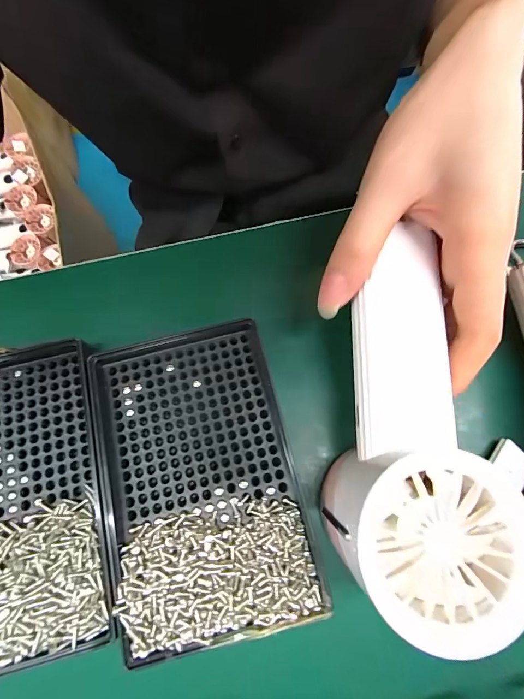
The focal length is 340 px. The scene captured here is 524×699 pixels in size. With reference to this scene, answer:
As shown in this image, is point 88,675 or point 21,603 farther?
point 88,675

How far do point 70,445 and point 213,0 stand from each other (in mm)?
240

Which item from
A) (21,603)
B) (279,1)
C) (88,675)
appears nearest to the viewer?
(21,603)

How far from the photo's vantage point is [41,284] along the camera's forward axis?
216 millimetres

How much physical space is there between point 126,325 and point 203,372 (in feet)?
0.302

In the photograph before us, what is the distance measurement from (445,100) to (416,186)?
3.2cm

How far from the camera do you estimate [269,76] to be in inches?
8.92

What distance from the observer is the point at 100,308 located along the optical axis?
23.3 centimetres

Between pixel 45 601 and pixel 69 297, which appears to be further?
pixel 69 297

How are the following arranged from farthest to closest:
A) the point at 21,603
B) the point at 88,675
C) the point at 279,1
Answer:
the point at 279,1
the point at 88,675
the point at 21,603

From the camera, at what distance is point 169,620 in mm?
137

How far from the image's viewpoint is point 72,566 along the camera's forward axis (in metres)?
0.145

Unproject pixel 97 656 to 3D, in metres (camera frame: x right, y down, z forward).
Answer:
(-0.081, 0.152, 0.169)

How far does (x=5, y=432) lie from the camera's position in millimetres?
169

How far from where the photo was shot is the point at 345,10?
0.636ft

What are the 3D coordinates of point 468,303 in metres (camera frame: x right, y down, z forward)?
(0.086, -0.019, 0.142)

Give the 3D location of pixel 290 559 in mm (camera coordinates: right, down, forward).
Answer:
(12, 91, 147)

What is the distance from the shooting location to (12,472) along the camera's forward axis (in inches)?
6.46

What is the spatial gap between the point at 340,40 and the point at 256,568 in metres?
0.295

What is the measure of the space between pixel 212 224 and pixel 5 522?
0.279 m

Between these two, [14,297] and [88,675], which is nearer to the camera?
[88,675]

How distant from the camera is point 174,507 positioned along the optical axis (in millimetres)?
161

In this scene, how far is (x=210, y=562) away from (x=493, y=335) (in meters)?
0.153
